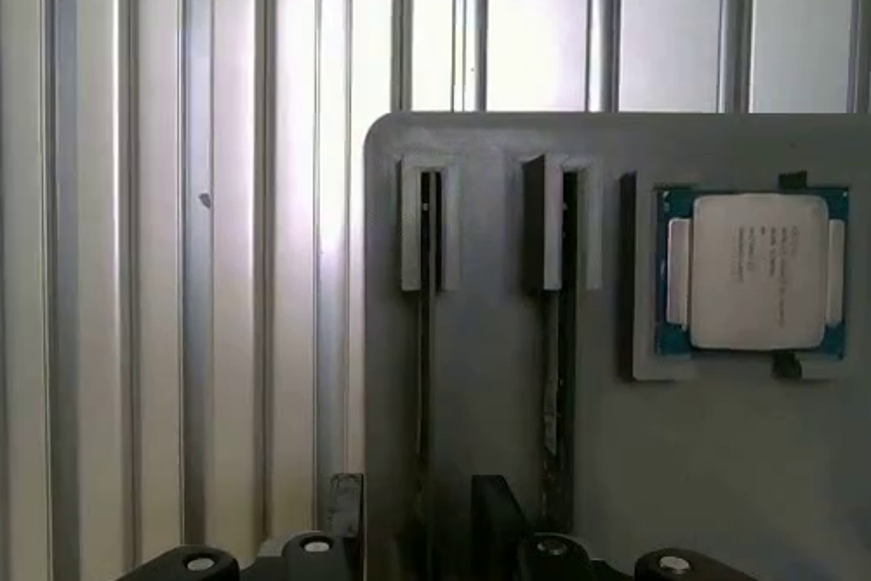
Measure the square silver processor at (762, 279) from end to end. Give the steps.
Actual size ≈ 4.3 cm
Edge pixels: (762, 193), (762, 350)
Size in pixels = 350 - 193 = 157 px
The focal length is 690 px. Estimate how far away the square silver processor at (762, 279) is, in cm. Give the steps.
Depth = focal length * actual size / size in pixels = 690 * 4.3 / 157 = 18.9 cm
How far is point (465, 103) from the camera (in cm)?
20.5
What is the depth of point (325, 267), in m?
0.207
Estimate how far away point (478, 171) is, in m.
0.196
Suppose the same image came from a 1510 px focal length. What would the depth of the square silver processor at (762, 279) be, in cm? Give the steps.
Depth = focal length * actual size / size in pixels = 1510 * 4.3 / 157 = 41.4 cm
